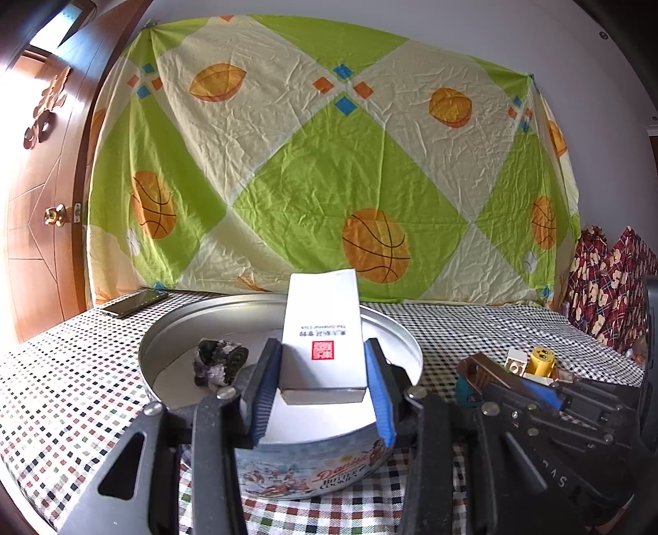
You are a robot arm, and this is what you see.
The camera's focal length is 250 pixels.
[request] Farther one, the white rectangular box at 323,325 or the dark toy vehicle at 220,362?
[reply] dark toy vehicle
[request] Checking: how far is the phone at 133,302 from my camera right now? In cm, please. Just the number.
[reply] 41.3
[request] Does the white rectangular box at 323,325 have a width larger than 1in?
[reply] yep
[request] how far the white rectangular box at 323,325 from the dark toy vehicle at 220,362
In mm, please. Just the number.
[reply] 149
